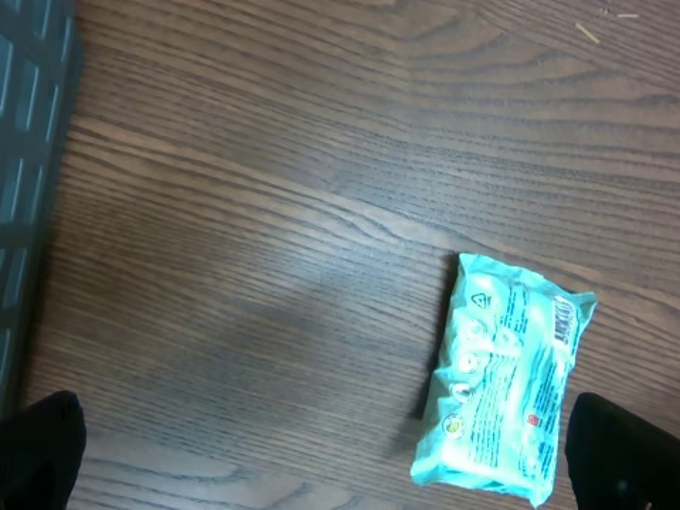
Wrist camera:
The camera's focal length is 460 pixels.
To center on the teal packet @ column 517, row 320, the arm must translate right.
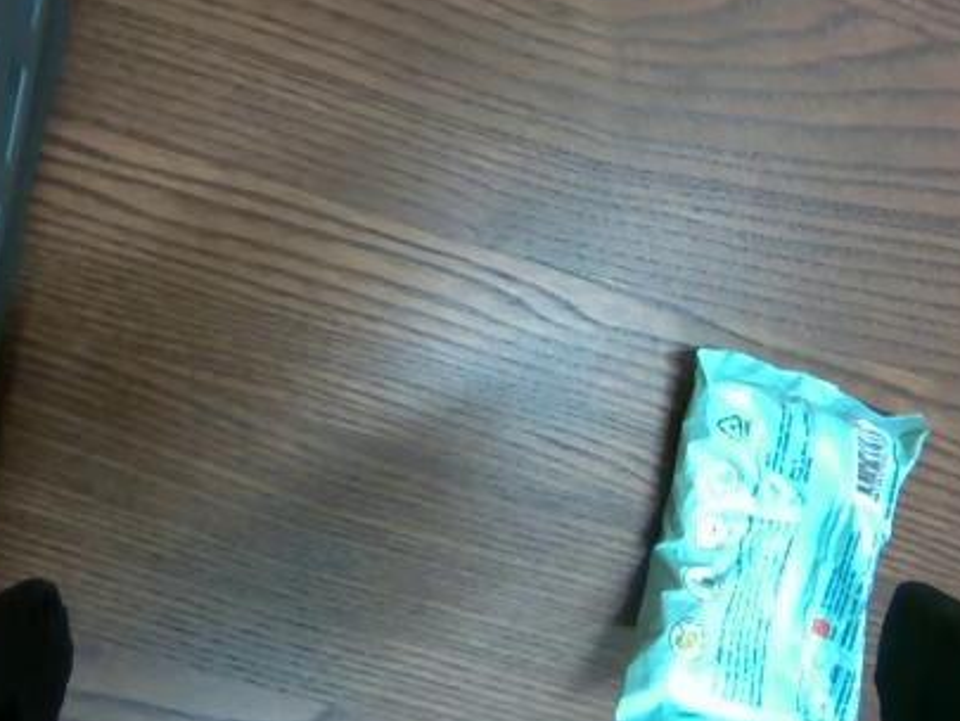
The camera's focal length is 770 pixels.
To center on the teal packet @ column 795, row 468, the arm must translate right.
